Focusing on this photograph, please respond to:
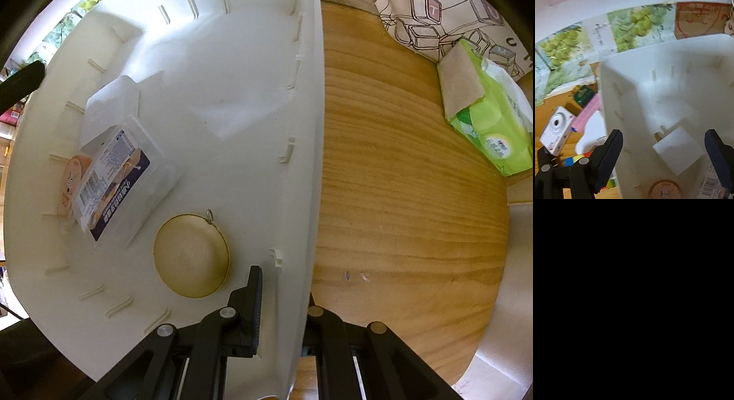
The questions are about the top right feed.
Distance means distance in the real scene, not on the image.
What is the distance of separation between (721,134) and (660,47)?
0.179m

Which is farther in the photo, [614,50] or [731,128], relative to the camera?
[614,50]

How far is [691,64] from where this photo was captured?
256mm

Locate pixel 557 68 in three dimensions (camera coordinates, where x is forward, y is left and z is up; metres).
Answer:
(0.366, 0.227, 0.086)

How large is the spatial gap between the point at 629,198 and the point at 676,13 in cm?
36.8

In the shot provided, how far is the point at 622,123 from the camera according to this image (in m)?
0.237

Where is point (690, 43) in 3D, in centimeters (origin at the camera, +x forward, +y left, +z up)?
(21.5, -9.1, 9.4)

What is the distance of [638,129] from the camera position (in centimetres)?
23.8

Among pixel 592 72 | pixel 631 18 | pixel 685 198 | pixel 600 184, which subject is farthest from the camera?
pixel 592 72

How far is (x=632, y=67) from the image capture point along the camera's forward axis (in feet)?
0.789

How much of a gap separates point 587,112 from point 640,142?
0.107 m

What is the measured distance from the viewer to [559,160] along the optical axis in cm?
23.7

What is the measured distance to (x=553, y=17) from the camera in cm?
24.5

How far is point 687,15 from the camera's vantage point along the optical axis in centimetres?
29.6

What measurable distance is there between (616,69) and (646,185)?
189 mm

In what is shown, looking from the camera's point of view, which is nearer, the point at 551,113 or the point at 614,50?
the point at 551,113

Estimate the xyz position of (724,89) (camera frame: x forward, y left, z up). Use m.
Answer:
(0.244, -0.178, 0.019)

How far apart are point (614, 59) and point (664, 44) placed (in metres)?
0.082

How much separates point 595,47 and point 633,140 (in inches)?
9.89

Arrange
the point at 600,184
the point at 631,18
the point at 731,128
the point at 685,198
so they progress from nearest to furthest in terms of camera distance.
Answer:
the point at 600,184 < the point at 685,198 < the point at 731,128 < the point at 631,18

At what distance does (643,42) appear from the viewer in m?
0.345

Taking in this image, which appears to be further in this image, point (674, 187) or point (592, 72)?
point (592, 72)

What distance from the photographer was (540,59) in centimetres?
32.5
